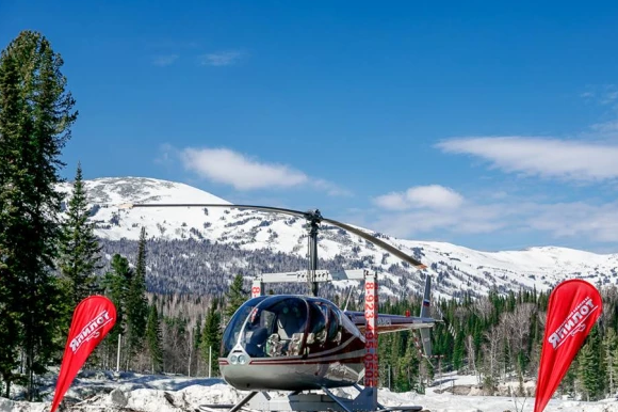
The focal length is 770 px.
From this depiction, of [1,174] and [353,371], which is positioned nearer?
[353,371]

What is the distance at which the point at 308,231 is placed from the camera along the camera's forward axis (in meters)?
19.0

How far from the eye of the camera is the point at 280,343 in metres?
17.1

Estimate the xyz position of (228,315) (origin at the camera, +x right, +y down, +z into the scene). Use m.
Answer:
(-8.00, 10.86, 76.37)

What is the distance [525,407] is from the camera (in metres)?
64.3

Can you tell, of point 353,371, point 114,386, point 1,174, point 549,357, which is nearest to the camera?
point 549,357

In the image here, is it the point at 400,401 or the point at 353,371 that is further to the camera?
the point at 400,401

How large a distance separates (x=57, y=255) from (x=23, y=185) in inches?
158

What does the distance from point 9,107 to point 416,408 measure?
25.4 meters

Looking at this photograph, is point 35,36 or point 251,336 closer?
point 251,336

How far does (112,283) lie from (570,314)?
55.5m

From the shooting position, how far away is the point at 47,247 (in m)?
36.2

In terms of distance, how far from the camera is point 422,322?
81.9ft

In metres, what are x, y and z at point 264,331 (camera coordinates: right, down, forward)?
(-0.98, 2.78, 17.05)

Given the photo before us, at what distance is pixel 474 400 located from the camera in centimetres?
7513

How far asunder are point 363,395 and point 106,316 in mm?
6986

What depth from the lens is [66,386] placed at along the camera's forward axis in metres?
20.0

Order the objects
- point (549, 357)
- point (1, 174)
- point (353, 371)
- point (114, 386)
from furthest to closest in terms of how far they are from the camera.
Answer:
point (114, 386) > point (1, 174) > point (353, 371) > point (549, 357)

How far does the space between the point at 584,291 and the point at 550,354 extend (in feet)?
4.95

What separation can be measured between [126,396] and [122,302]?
39.8 m

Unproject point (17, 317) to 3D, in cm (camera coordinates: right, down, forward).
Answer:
(-1276, 488, 3370)

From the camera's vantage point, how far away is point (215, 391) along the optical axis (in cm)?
3270

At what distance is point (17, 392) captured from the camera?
124ft
